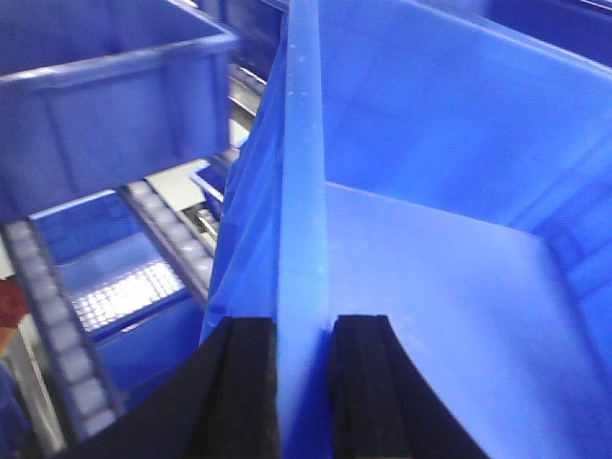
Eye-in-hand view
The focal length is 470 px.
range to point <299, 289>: 10.6 cm
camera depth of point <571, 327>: 37.9 cm
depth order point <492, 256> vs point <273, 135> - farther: Point <492, 256>
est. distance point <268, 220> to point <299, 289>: 6.9 cm
